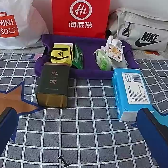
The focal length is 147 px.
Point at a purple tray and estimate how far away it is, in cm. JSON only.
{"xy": [91, 72], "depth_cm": 45.8}
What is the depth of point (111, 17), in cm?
64.3
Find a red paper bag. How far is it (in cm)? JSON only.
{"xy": [81, 6], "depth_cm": 53.4}
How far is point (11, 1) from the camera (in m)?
0.423
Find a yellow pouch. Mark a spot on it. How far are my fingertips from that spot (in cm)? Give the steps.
Where the fingertips would meet: at (76, 105), depth ≈ 13.1 cm
Yellow pouch: at (61, 53), depth ≈ 50.0 cm
Forward = object depth − fingertip depth = 50.0 − 13.1 = 36.9 cm
Right of the fingertips ≈ -5.4 cm
Down from the fingertips ≈ -8.5 cm
Total distance = √(forward² + right² + down²) = √(36.9² + (-5.4)² + (-8.5)²) = 38.2 cm
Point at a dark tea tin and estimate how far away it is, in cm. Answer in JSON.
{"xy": [53, 85], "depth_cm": 36.7}
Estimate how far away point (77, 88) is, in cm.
44.5
